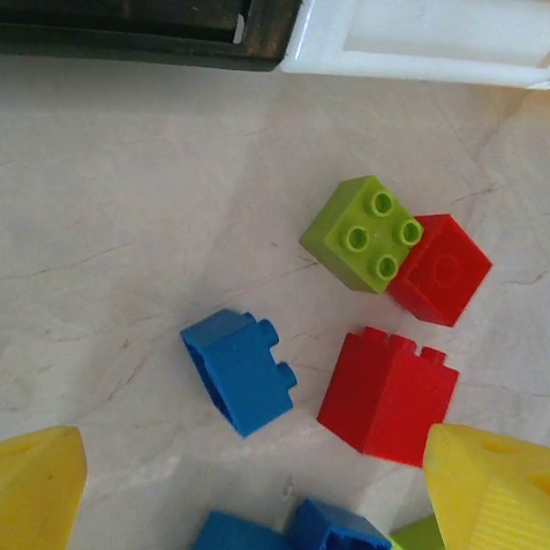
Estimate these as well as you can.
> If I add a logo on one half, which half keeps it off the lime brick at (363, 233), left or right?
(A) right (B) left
(B)
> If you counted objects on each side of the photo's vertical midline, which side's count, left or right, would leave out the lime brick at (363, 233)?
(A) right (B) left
(B)
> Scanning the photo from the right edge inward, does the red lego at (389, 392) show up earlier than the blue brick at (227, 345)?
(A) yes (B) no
(A)
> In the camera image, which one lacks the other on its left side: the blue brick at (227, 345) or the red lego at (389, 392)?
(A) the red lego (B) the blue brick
(B)
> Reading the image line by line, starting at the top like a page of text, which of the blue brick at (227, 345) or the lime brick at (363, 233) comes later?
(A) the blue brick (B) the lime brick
(A)
